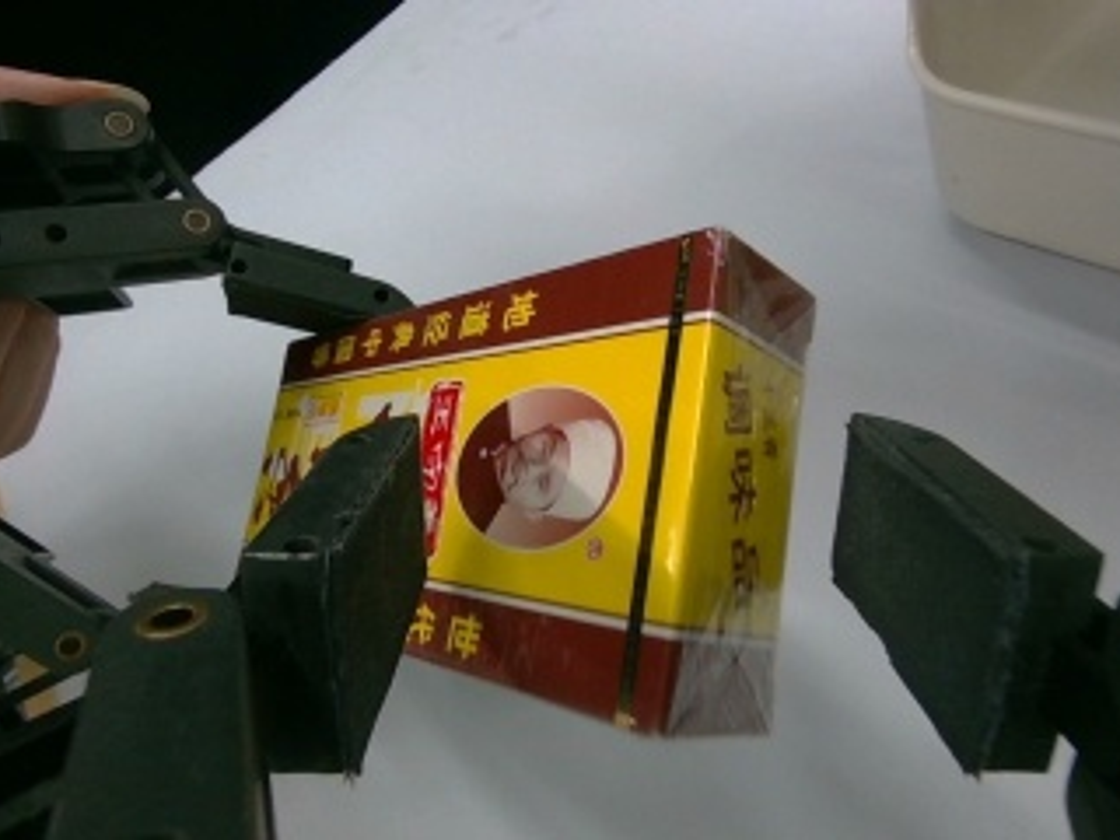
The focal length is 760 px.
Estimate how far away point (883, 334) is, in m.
0.20
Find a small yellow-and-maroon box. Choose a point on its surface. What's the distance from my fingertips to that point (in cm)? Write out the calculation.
Where the fingertips would meet: at (629, 463), depth ≈ 11.2 cm
Small yellow-and-maroon box: at (600, 379), depth ≈ 9.5 cm
Forward = object depth - fingertip depth = 9.5 - 11.2 = -1.7 cm
Right of the fingertips ≈ -0.5 cm
Down from the fingertips ≈ -1.1 cm
Distance = √(forward² + right² + down²) = √((-1.7)² + (-0.5)² + (-1.1)²) = 2.1 cm
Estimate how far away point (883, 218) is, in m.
0.22
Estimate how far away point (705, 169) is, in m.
0.27
